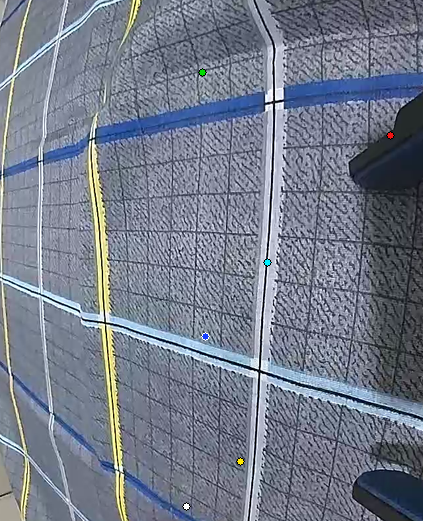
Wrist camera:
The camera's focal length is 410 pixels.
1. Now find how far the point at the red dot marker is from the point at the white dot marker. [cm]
around 20.4 centimetres
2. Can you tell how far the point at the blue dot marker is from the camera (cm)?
around 17.4 centimetres
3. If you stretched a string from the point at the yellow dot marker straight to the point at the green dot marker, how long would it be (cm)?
around 17.0 centimetres
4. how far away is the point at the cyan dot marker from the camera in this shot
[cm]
around 14.9 centimetres
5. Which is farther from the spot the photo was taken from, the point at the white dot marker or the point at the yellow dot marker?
the point at the white dot marker
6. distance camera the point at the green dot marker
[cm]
around 16.3 centimetres
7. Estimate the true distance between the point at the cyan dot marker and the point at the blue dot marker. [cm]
around 4.7 centimetres
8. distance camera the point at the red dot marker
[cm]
around 8.9 centimetres
